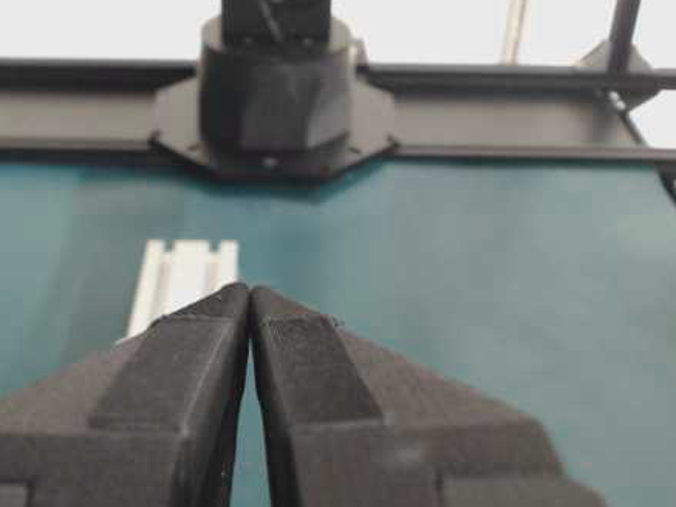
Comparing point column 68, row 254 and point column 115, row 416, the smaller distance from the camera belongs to point column 115, row 416.
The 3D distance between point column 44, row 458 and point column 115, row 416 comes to 1 cm.
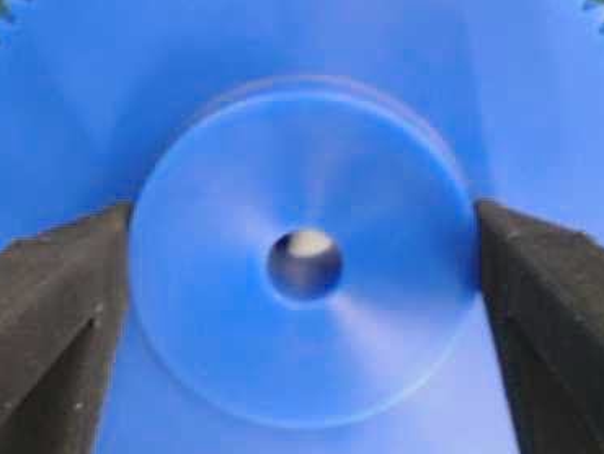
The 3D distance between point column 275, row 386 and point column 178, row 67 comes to 5 cm.
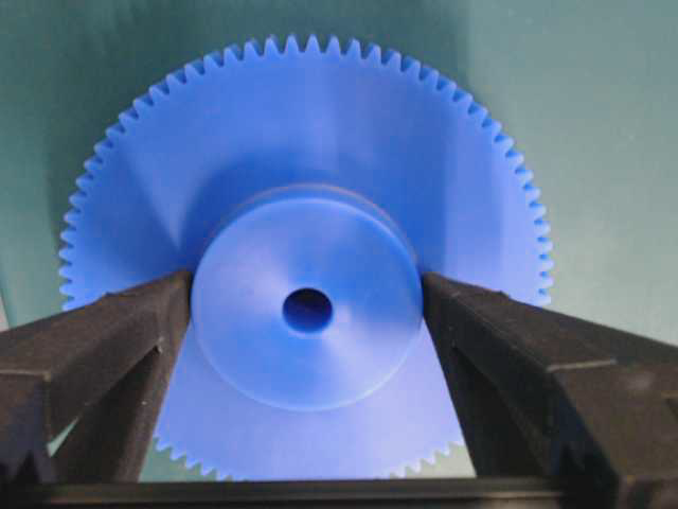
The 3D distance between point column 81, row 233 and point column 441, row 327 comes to 9 cm.
